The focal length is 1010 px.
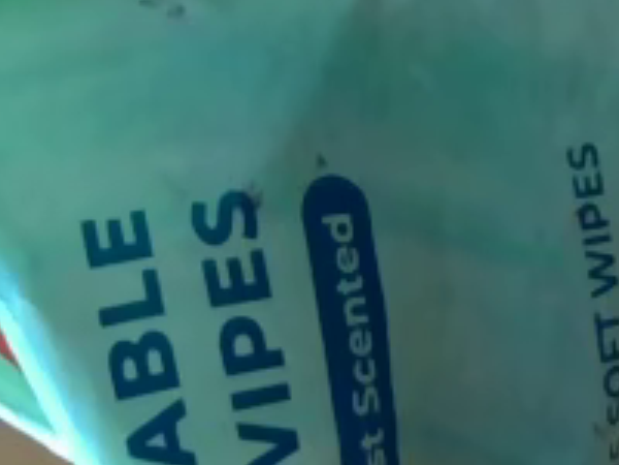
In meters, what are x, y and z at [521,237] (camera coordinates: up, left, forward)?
(0.000, -0.014, 0.064)

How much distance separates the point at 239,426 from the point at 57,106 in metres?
0.022

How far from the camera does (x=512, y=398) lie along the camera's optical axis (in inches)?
2.47

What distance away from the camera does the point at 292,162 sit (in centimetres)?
6.2

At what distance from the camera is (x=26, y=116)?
64 mm

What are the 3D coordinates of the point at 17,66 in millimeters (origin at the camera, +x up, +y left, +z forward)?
(10, 18, 65)

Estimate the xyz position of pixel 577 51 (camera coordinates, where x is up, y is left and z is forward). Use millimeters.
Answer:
(12, -18, 67)

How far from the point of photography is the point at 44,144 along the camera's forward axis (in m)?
0.063

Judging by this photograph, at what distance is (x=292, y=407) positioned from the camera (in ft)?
0.198

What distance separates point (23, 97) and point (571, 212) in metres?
0.035

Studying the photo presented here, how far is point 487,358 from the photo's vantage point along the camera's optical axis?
63mm

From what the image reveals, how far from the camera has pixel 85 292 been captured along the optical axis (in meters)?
0.061

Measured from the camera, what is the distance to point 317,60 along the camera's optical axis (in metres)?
0.063

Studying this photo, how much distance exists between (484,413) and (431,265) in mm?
10

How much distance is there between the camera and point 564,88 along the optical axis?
0.219 ft
